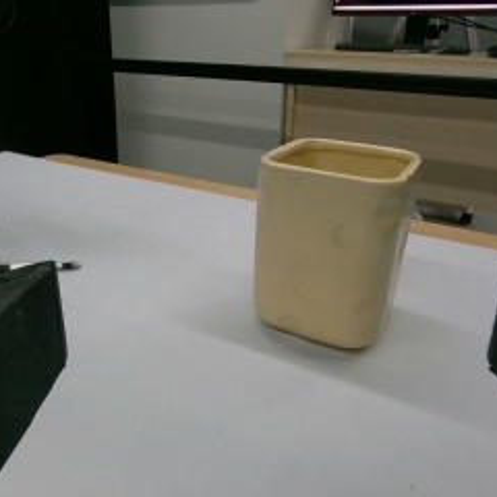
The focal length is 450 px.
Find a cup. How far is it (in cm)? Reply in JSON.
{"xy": [334, 185], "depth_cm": 22.7}
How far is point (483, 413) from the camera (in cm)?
22.7
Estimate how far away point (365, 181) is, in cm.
22.1
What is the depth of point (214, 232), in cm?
43.1
